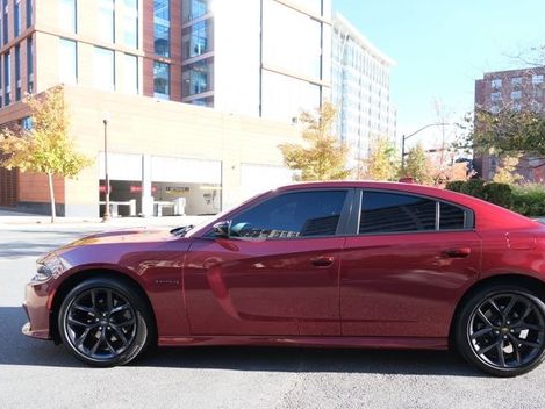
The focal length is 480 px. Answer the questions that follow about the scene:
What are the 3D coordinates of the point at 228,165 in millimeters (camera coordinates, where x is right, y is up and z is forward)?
(-3462, 3068, 38271)

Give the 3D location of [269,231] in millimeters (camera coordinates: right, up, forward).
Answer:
(-25, -225, 3881)

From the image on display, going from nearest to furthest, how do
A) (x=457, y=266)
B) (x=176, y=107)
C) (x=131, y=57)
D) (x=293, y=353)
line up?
1. (x=457, y=266)
2. (x=293, y=353)
3. (x=176, y=107)
4. (x=131, y=57)

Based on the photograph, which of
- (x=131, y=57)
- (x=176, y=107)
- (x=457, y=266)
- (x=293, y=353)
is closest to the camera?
(x=457, y=266)

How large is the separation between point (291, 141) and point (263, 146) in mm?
2809

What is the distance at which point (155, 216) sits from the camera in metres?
33.1

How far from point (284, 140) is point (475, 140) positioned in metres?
27.2

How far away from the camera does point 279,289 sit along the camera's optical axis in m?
3.71

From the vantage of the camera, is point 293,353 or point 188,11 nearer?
point 293,353

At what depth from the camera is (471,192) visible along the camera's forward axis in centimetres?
1587

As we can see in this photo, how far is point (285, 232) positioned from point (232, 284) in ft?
1.91

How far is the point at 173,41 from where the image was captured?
44.7 m

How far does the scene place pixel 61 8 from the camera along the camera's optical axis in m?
36.1

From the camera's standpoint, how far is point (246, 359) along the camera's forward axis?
410cm

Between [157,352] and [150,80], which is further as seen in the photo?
[150,80]

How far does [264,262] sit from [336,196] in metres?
0.81

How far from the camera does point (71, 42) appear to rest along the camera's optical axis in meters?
36.9

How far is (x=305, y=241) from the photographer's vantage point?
3.76 m

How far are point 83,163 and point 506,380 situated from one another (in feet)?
82.0

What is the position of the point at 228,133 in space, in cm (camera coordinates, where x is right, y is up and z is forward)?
(-345, 563, 3825)

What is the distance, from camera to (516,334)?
3593 mm

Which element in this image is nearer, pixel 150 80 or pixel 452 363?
pixel 452 363

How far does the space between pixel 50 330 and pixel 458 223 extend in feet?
11.4
